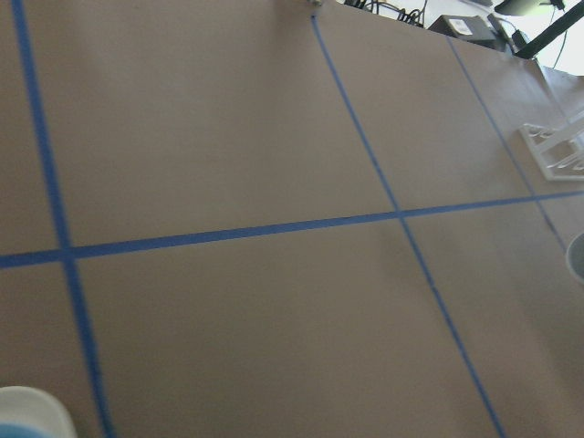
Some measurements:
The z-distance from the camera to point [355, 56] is 65.5 centimetres.
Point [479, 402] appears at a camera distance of 43.6 centimetres.
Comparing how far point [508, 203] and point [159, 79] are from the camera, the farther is point [508, 203].
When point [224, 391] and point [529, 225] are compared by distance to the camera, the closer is point [224, 391].
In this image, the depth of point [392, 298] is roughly 45.9 centimetres.
